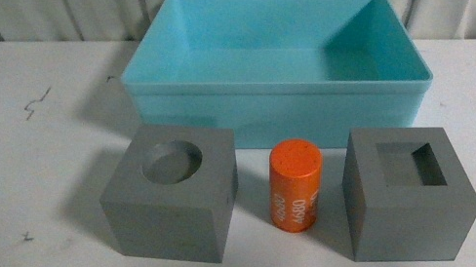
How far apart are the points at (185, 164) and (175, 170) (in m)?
0.011
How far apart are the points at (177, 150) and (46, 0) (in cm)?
37.3
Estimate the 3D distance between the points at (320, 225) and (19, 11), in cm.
61.3
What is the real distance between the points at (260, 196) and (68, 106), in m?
0.319
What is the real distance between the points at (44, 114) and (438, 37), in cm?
62.8
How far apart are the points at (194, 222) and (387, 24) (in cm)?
37.4
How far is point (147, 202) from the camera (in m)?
0.305
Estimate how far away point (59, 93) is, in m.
0.539
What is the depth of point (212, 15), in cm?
63.3
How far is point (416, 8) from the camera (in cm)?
61.4
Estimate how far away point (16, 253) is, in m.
0.350
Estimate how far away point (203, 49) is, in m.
0.602
